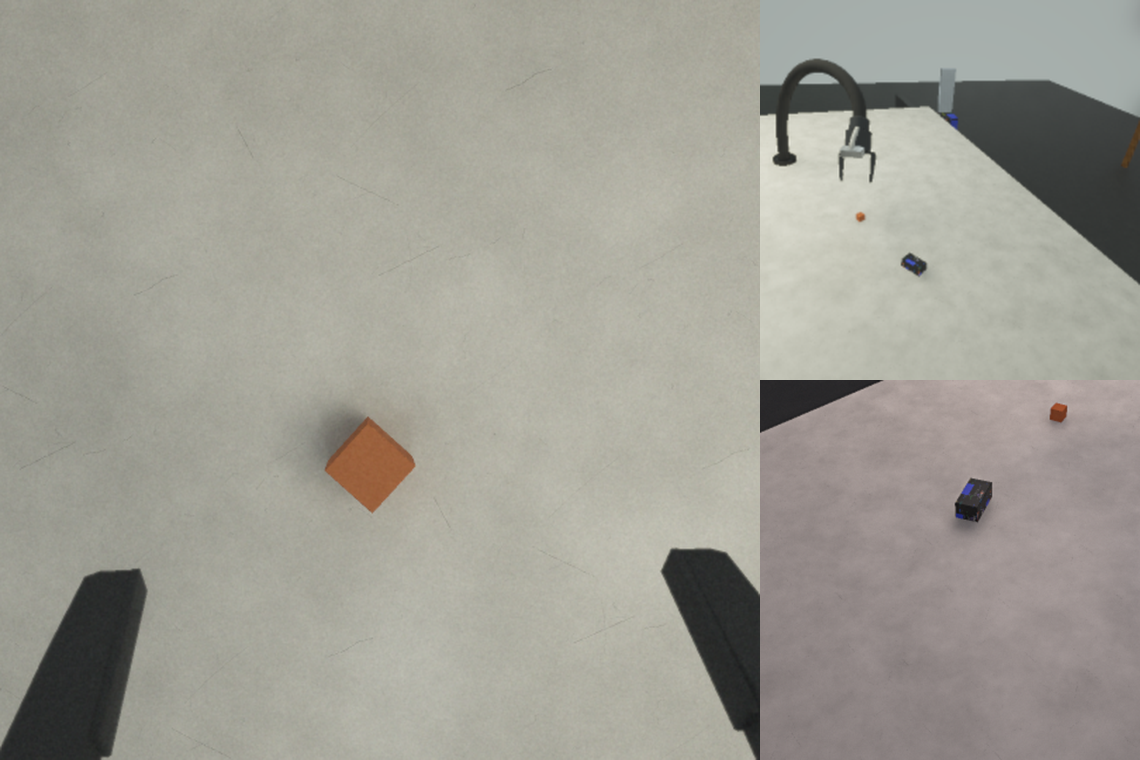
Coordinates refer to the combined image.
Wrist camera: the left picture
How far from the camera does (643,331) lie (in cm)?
25.4

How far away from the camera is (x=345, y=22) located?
0.247 meters

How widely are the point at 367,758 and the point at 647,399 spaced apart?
0.170 metres

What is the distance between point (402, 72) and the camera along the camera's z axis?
248mm

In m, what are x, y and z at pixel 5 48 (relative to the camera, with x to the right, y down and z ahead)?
(-0.138, -0.122, 0.246)

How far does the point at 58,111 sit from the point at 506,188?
16.7cm

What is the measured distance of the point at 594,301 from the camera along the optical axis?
9.96 inches

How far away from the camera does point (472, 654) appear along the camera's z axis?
0.259 meters

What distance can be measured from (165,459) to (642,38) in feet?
0.755

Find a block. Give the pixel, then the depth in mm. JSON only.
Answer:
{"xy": [370, 464], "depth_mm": 233}

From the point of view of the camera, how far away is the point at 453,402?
0.254 metres

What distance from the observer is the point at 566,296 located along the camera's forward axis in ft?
0.829

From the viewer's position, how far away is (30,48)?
0.246 metres

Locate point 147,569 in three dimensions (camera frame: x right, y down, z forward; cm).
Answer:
(-8.9, 7.2, 25.6)
